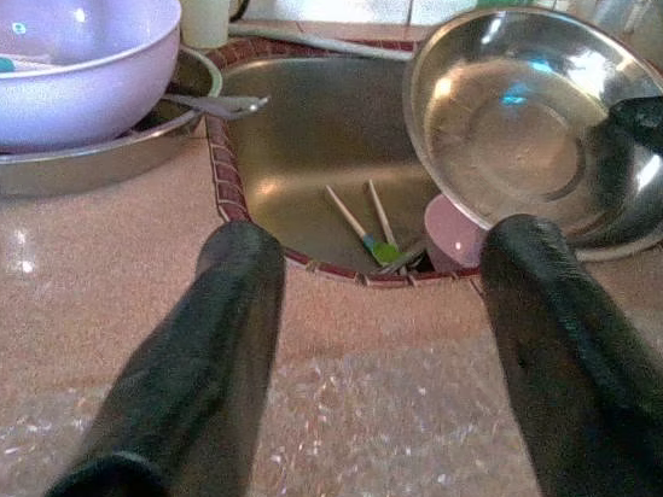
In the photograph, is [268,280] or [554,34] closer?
[268,280]

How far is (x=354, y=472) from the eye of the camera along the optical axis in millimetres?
144

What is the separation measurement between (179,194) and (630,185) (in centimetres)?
24.2

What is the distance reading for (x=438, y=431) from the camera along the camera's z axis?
0.511 ft

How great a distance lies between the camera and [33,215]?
0.742ft

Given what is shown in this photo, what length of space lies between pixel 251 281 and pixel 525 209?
0.701ft

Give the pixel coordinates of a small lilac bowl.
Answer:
(453, 229)

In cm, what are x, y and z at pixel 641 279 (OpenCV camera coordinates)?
(14.8, 1.5, 22.6)

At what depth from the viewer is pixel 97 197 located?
0.786ft

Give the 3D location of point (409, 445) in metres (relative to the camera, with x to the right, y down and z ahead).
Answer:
(0.024, 0.061, 0.151)

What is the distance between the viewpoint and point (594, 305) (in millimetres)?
70

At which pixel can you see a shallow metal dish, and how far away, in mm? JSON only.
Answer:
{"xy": [103, 150], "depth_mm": 218}

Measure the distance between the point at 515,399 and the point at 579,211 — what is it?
204mm

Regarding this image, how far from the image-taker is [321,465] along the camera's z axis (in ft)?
0.48

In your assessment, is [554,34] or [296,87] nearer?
[554,34]

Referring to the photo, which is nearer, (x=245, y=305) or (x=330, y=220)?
(x=245, y=305)

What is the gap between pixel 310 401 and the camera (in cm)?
16.1

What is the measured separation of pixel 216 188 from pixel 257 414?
191 millimetres

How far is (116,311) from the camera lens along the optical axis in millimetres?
185
